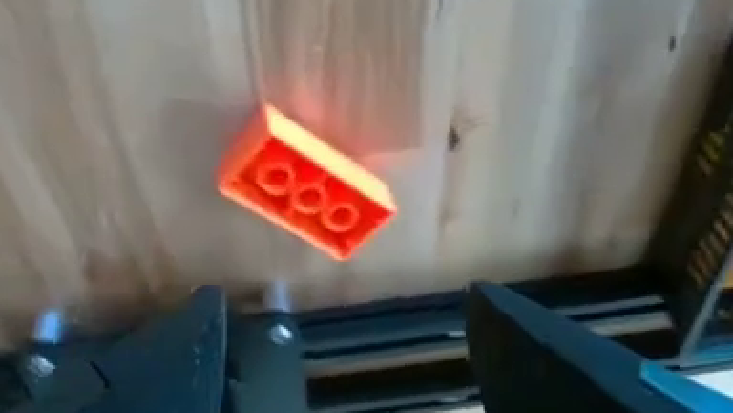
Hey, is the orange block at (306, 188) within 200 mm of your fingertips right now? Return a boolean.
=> True
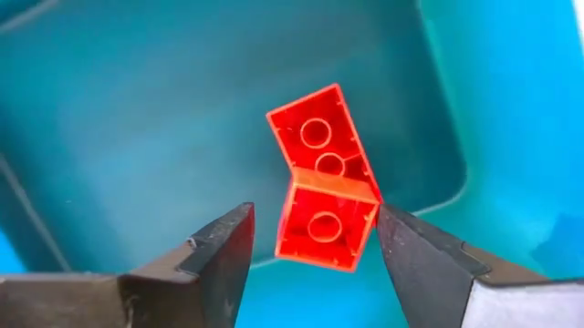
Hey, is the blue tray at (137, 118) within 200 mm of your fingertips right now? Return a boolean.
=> True
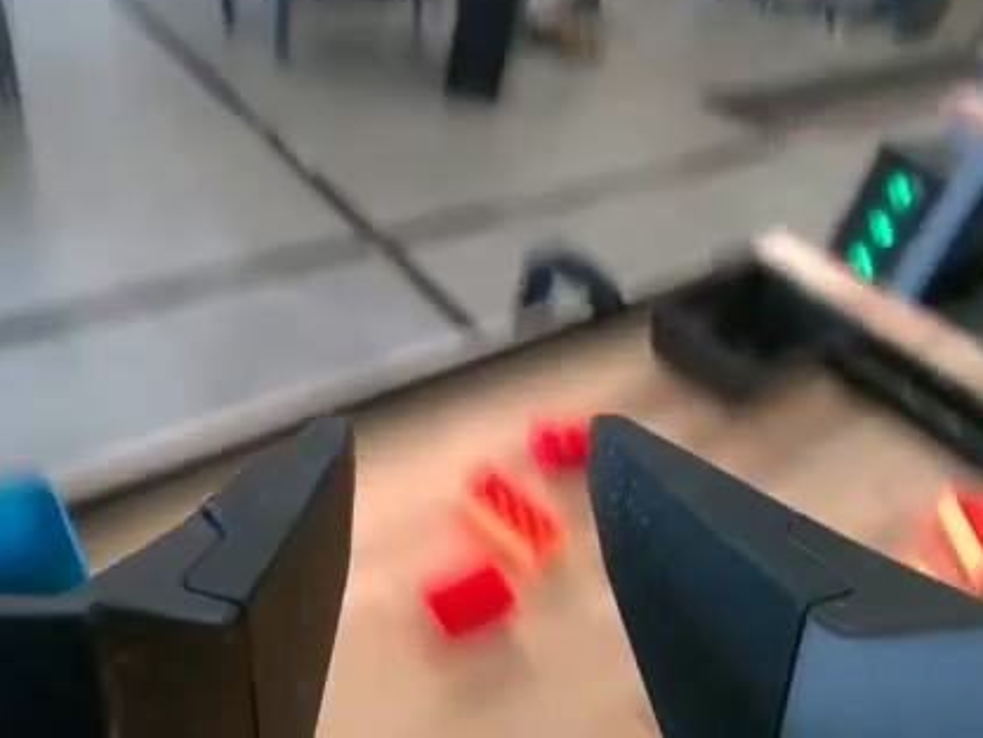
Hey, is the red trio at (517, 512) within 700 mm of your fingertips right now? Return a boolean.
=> True
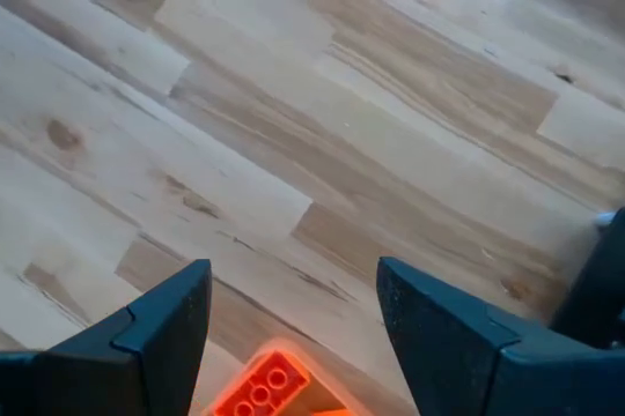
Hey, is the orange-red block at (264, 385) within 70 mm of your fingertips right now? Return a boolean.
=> False
